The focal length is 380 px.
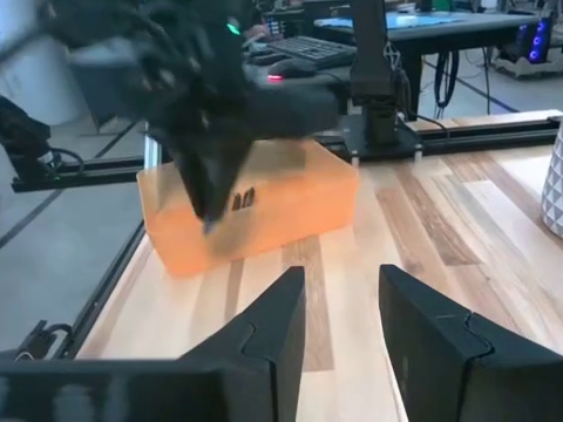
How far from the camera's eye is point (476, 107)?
317.1 cm

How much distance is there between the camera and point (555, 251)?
0.39 metres

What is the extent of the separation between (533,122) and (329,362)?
62.6cm

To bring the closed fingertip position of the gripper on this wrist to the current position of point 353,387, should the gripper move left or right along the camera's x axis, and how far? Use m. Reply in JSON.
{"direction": "right", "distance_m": 0.038}

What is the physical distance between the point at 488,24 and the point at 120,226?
82.51 inches

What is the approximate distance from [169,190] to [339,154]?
0.931 feet

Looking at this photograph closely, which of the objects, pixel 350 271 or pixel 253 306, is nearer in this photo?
pixel 253 306

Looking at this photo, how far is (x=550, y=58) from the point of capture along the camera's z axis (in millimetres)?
3870

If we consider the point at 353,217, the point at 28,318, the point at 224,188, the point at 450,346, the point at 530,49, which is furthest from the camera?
the point at 530,49

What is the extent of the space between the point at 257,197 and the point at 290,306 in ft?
1.60

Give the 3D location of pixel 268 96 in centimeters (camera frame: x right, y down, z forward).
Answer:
(-0.8, -7.0, 23.6)

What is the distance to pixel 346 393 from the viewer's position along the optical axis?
0.937 ft

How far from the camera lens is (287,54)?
1105mm

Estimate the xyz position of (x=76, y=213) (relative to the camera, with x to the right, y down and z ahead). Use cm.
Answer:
(-130.9, 2.0, 252.1)

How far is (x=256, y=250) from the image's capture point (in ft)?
1.47

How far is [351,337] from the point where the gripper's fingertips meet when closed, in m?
0.24

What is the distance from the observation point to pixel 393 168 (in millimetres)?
605

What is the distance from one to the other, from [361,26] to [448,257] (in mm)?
337

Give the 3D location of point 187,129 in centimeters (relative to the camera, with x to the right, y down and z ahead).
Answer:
(-6.4, -5.6, 26.5)

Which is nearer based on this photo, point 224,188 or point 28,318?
point 224,188

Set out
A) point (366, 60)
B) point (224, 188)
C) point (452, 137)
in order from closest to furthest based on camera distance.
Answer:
point (224, 188) → point (366, 60) → point (452, 137)

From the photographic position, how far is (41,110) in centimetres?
372.4

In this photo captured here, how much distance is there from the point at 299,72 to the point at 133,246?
64.9cm

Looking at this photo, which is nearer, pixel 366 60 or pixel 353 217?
pixel 353 217

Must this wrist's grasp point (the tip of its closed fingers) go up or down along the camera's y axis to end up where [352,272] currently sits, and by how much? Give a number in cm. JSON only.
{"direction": "down", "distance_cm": 4.7}

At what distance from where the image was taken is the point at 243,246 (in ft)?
1.43

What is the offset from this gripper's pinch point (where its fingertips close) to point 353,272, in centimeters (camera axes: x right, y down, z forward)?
(6.0, 4.7, 29.6)
